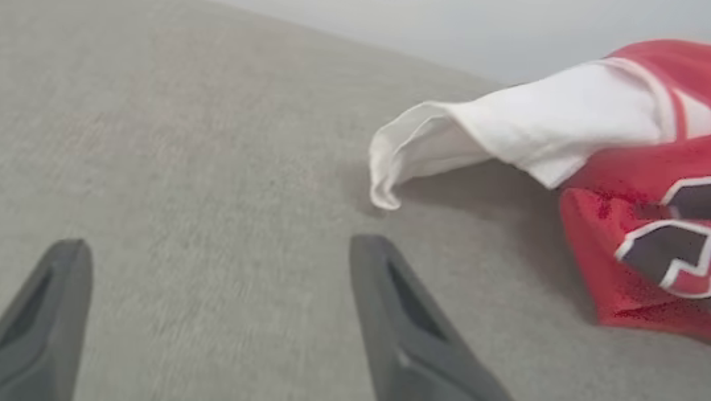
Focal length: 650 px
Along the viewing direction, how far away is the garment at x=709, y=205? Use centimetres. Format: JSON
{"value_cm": 27.0}

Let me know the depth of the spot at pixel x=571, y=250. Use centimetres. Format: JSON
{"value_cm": 31.7}

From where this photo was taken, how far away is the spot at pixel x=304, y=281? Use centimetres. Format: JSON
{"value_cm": 25.7}

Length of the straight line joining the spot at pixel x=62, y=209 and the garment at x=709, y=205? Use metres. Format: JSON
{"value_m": 0.248}

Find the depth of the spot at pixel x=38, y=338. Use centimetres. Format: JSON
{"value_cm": 7.9}

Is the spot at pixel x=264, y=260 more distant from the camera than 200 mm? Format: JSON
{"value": true}

